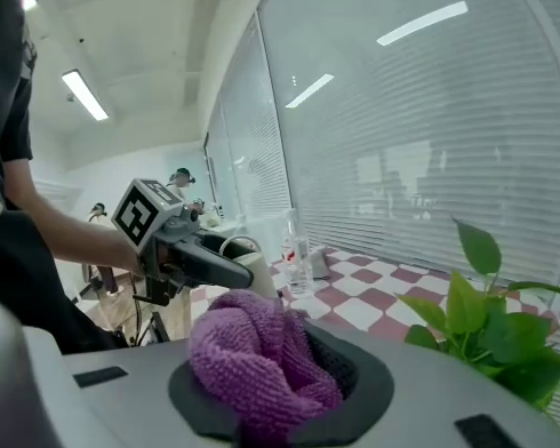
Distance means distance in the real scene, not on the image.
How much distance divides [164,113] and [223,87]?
2.424 meters

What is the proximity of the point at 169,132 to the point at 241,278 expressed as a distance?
423.6 cm

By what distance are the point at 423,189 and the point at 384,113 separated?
25.9 centimetres

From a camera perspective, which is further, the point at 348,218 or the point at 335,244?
the point at 335,244

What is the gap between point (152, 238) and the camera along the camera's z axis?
16.8 cm

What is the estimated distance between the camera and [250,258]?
0.686 ft

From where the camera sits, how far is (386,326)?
0.869 ft

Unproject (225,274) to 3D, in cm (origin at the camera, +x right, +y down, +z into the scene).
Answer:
(-6.0, 5.5, 18.1)

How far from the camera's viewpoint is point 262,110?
3.401ft

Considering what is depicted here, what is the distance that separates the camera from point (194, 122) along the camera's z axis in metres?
3.291

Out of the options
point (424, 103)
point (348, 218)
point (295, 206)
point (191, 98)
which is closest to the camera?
point (424, 103)

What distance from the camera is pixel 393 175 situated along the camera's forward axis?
47.1 cm

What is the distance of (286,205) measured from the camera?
105.0 centimetres

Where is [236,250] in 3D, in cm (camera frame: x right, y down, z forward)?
(-7.0, 4.2, 26.7)

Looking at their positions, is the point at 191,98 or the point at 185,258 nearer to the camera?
the point at 185,258

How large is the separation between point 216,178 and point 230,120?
4.533 feet

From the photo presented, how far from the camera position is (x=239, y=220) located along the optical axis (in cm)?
205.8

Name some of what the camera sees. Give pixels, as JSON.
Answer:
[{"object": "bunched purple cloth", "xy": [256, 370]}, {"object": "green potted plant", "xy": [495, 327]}]
